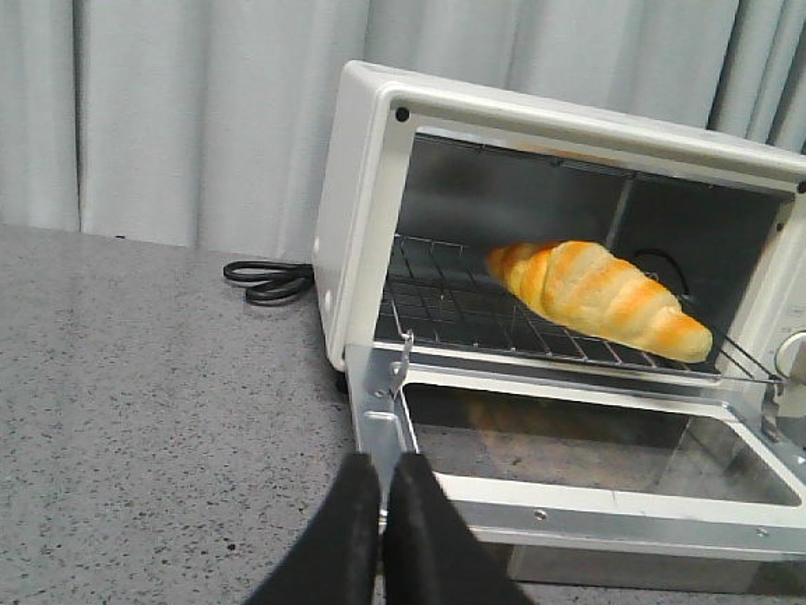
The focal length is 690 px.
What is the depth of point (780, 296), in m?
0.468
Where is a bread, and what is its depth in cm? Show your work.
Position in the image: (572, 282)
Edge pixels: (492, 251), (710, 333)
Size in pixels = √((710 - 492)² + (333 - 251)²) = 233 px
Real size ≈ 15.3 cm
Distance from the camera = focal length × real size / size in pixels = 690 × 15.3 / 233 = 45.3 cm
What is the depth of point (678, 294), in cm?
55.5
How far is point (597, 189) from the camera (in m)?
0.647
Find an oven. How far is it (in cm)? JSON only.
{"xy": [605, 461], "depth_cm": 44.4}
